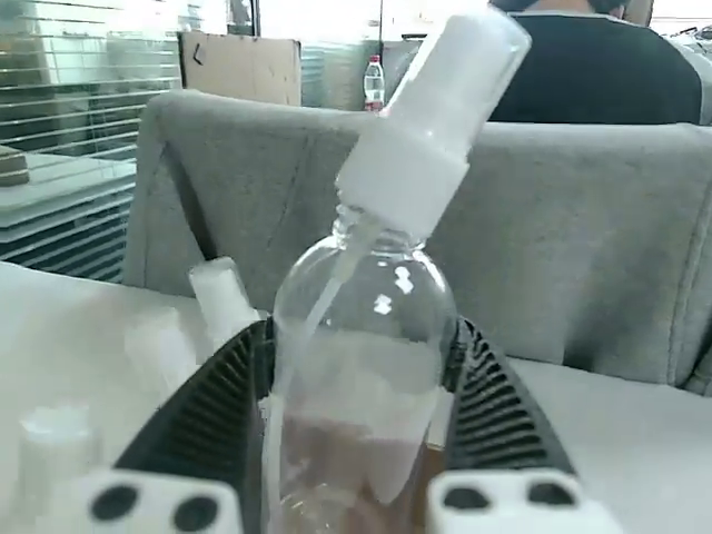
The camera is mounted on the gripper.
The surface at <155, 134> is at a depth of 41 centimetres.
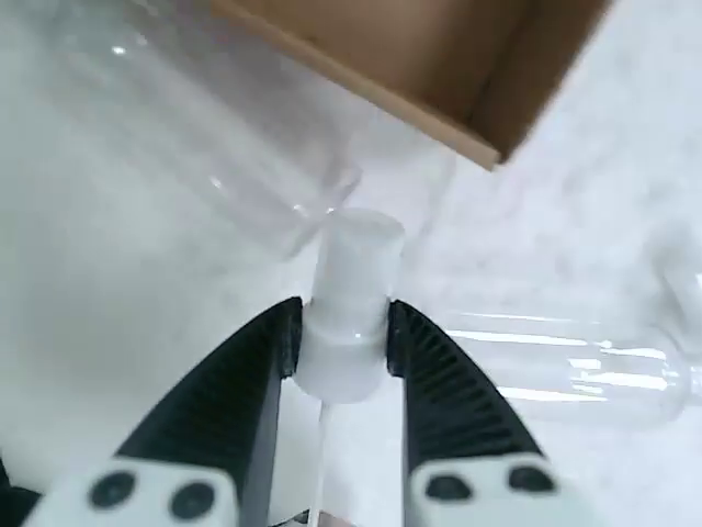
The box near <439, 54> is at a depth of 17 centimetres.
